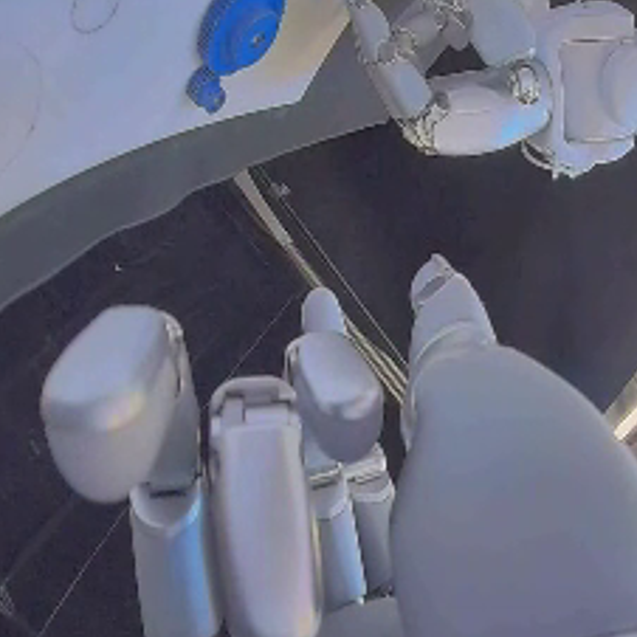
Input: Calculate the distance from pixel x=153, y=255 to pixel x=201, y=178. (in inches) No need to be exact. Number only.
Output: 17
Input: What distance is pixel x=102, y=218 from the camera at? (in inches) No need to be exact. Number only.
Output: 11
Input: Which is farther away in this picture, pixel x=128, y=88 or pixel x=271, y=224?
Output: pixel x=271, y=224
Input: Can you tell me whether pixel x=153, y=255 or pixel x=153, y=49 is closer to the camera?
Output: pixel x=153, y=49
